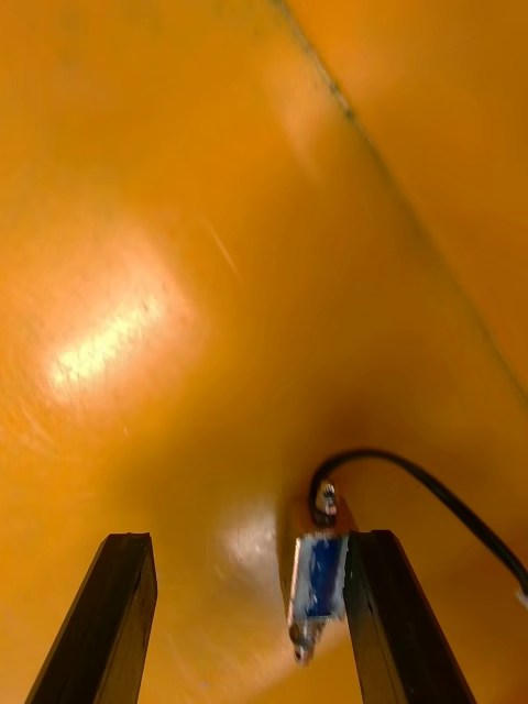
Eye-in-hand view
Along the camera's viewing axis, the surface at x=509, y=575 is 13 cm out.
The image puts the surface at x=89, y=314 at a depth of 11 cm.
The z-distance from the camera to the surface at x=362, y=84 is 10 cm.
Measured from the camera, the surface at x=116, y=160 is 10 cm away.
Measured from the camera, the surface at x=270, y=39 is 9 cm away.
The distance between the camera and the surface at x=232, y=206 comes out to 10 cm.
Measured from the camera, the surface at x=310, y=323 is 11 cm away.
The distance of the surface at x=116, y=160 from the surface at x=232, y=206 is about 3 cm.
